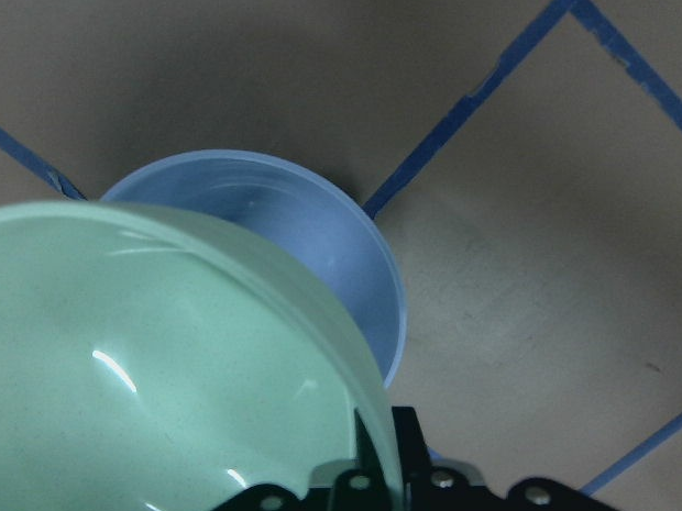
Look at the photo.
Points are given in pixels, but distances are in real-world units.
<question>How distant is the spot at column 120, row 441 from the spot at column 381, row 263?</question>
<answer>121 millimeters</answer>
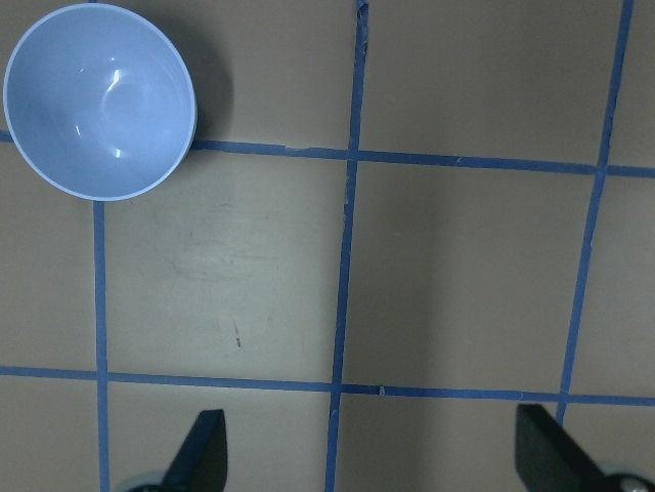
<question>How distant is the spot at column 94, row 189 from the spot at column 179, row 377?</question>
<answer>211 millimeters</answer>
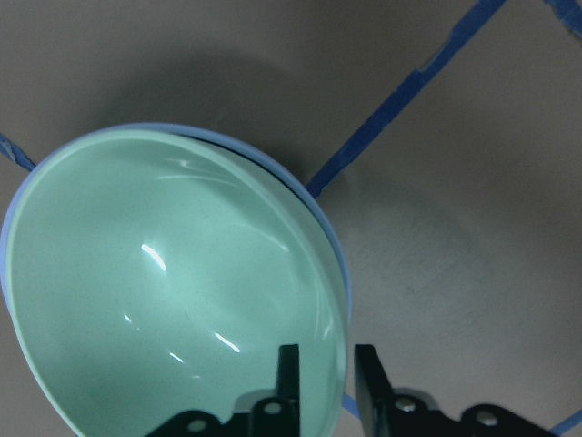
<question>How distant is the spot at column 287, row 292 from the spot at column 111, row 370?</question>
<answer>96 millimeters</answer>
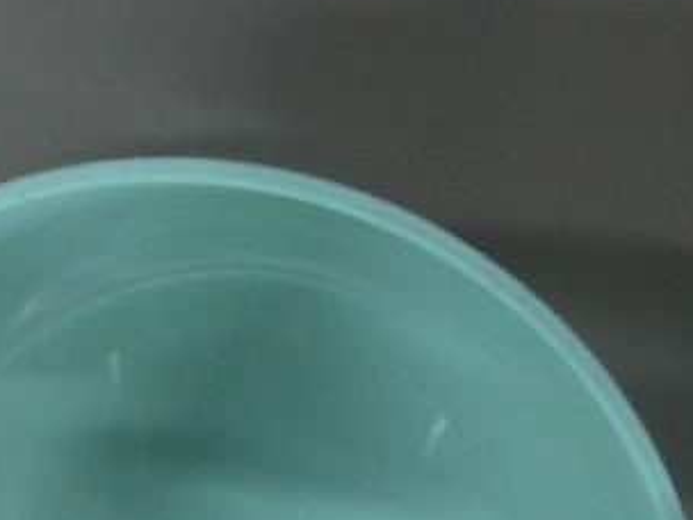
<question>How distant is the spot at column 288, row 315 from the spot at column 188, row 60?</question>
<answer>54 millimeters</answer>
